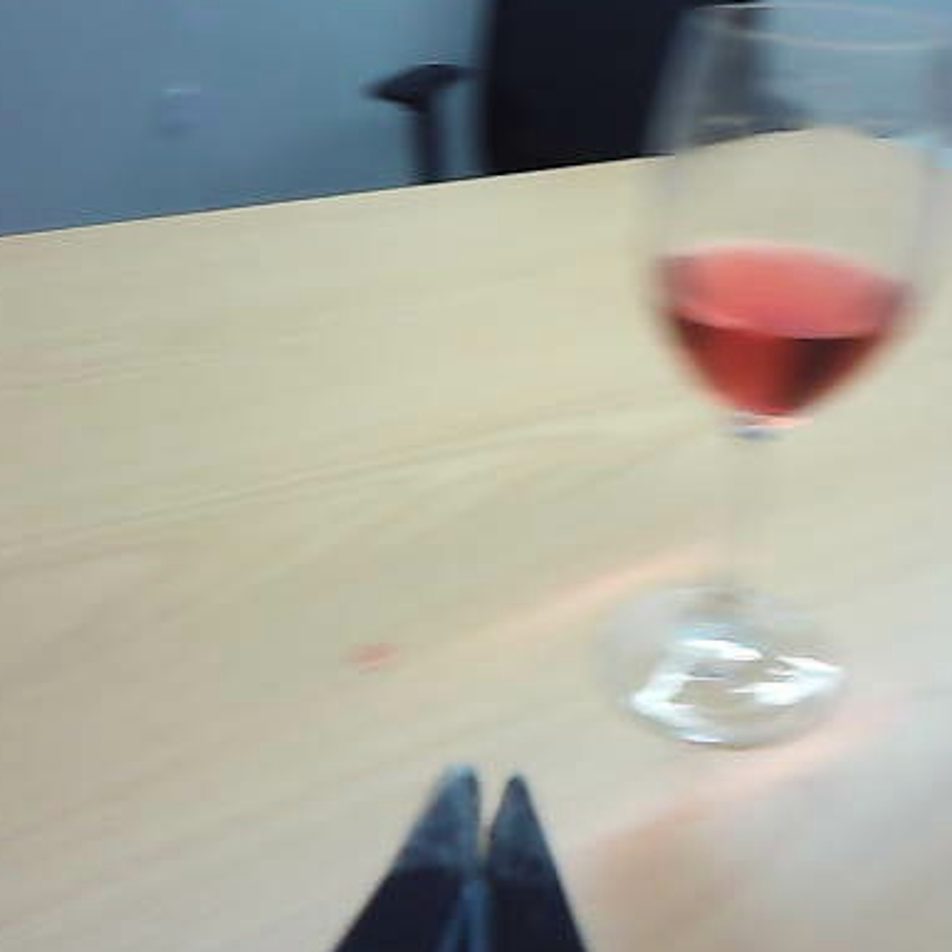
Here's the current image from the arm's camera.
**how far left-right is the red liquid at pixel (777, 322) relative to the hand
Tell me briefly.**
About 5.0 cm right.

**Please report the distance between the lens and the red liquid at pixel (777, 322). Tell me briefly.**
About 26.6 cm from the camera.

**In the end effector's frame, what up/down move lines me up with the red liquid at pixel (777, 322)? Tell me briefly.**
Shift 4.0 cm down.

